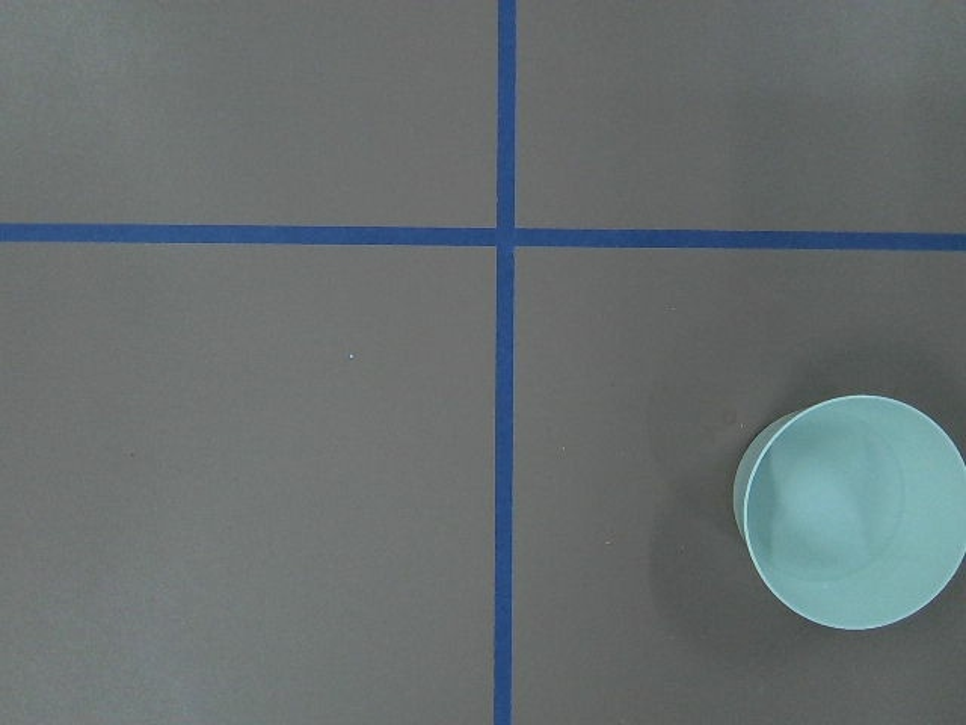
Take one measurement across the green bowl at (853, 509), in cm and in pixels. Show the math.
True span ~ 12.2 cm
Edge pixels: (817, 403), (898, 621)
Apparent span = sqrt((898 - 817)**2 + (621 - 403)**2) = 233 px
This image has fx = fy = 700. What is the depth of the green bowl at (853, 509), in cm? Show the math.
Depth = focal length * true span / apparent span = 700 * 12.2 / 233 = 36.7 cm
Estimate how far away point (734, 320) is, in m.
0.400
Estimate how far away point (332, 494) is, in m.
0.397
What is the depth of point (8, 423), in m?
0.391
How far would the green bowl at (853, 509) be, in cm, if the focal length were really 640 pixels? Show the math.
Depth = focal length * true span / apparent span = 640 * 12.2 / 233 = 33.5 cm
